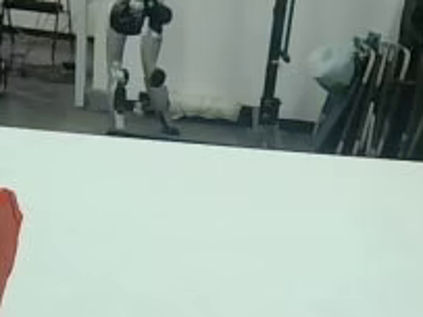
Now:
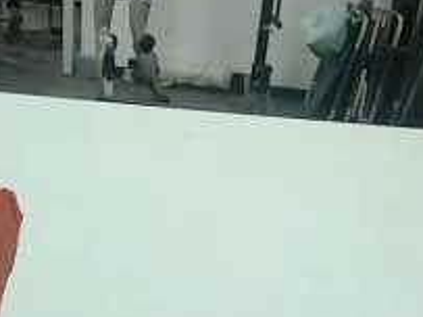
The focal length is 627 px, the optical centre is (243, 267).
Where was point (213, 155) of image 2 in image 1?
[221, 184]
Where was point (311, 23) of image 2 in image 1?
[319, 58]
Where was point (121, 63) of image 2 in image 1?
[132, 96]
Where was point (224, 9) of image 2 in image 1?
[233, 44]
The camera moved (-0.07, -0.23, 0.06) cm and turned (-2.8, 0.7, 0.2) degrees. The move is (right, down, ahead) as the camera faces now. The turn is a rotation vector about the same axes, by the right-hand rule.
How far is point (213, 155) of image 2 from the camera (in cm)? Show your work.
Same point in image 1: (221, 184)
Lens distortion: small
With the camera's turn undone = (221, 184) rotated by (2.8, -0.7, -0.2) degrees = (213, 153)
Parallax in y = 153 - 155 = -2 px, too small to triangulate
Depth: about 51.1 cm
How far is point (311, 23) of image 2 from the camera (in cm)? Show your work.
Same point in image 1: (319, 58)
Lens distortion: small
With the camera's turn undone = (319, 58) rotated by (2.8, -0.7, -0.2) degrees = (312, 23)
Parallax in x = 312 - 311 = 1 px, too small to triangulate
Depth: about 392.3 cm
